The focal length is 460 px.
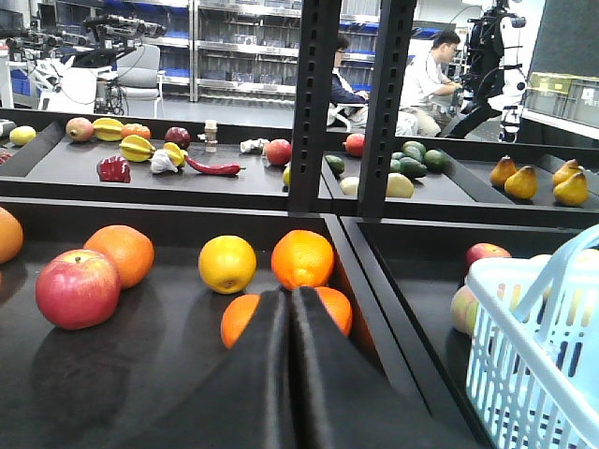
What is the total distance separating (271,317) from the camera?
0.330 ft

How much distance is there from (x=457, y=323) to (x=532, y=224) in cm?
44.5

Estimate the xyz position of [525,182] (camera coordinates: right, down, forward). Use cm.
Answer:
(61.7, -5.9, 121.5)

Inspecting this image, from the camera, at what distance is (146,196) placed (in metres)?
0.89

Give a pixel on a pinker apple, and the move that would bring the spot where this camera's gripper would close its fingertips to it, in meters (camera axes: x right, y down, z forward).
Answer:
(78, 289), offset (-0.241, 0.066, 0.414)

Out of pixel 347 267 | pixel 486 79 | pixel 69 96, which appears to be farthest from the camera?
pixel 69 96

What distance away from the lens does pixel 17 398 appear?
45.8cm

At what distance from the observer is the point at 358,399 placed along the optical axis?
0.07 m

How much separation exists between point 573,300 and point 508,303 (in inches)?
2.90

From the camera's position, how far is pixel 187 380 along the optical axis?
0.50 m

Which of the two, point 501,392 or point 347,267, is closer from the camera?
point 501,392

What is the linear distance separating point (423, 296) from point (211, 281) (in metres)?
0.33

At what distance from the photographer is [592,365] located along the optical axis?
520 millimetres

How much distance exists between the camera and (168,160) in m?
1.20

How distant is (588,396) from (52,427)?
0.56 metres

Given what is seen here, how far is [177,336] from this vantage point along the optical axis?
57.5 cm

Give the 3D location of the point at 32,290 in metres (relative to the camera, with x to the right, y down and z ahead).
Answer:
(-0.355, 0.118, 0.647)

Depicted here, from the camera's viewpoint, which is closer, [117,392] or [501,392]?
[501,392]
